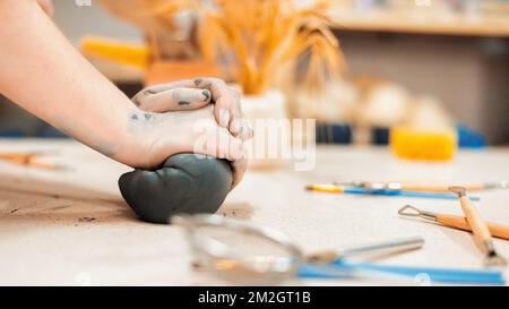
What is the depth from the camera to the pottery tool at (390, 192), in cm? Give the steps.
Edge pixels: (305, 186), (457, 196)
Physical size across the line of sight ≈ 16.7 cm
Size in the image = √((457 − 305)² + (196 − 186)²) = 152 px
Focal length ≈ 530 px
Distance = focal length × physical size / size in the image = 530 × 16.7 / 152 = 58.2 cm
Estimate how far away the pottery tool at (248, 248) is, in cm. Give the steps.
Edge pixels: (171, 221), (307, 261)
Physical size across the line of sight ≈ 7.9 cm
Size in the image = √((307 − 171)² + (261 − 221)²) = 142 px
Distance = focal length × physical size / size in the image = 530 × 7.9 / 142 = 29.5 cm
